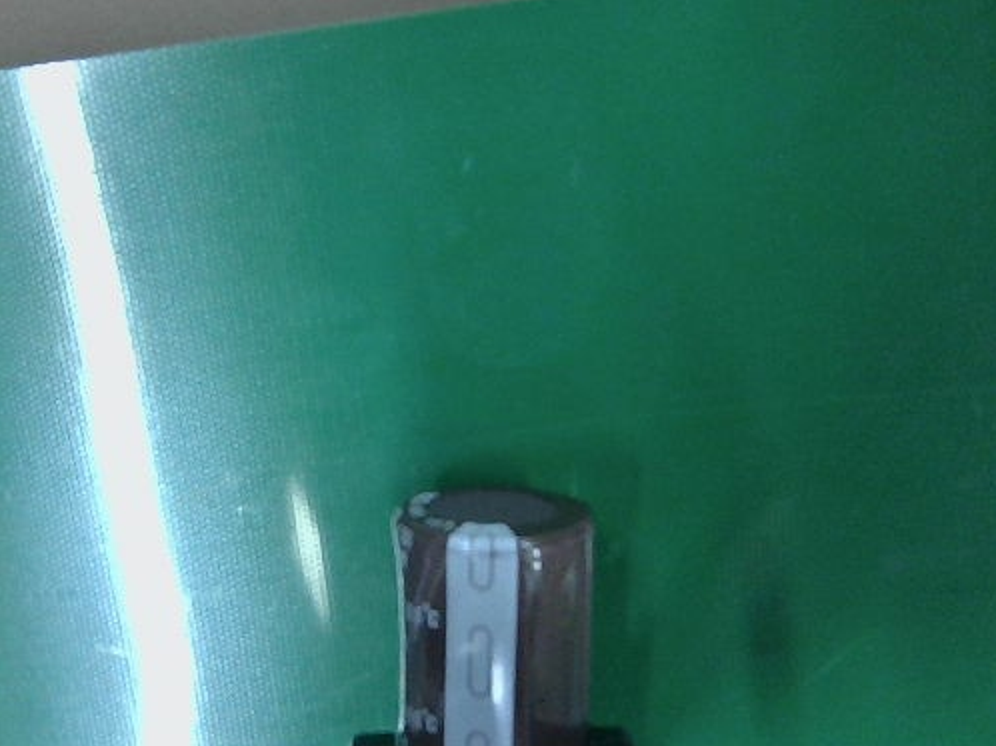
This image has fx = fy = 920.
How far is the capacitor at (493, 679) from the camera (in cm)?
13.8
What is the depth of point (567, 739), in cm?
13.8
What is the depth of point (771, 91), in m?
0.136
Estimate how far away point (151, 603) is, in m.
0.164
